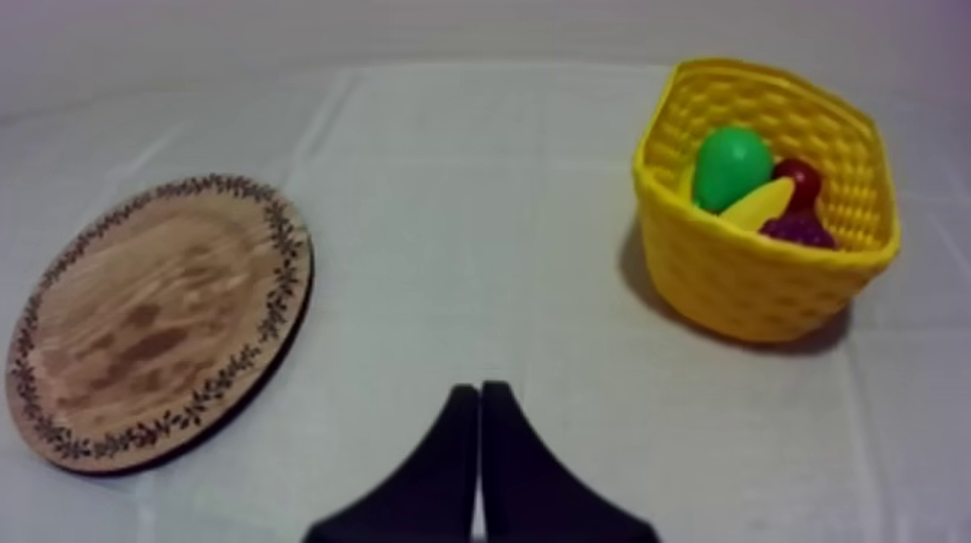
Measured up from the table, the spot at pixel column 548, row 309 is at 0 millimeters.
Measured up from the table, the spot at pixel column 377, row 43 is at 23 millimeters.
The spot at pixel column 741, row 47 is 33 millimeters above the table.
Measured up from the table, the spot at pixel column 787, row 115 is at 67 millimeters.
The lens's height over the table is 300 millimeters.
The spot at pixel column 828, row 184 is 34 millimeters above the table.
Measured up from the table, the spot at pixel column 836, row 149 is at 60 millimeters.
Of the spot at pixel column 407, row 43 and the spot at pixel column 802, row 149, the spot at pixel column 802, row 149 is higher.
